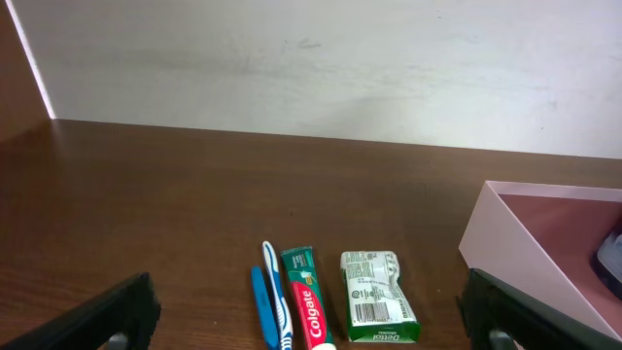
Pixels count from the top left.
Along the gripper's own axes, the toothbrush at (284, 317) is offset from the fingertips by 23 mm to the left, 150 mm down and 114 mm forward.
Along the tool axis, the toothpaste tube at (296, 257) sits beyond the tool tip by 187 mm.
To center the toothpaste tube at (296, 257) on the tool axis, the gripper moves 16 mm to the left and 148 mm down.
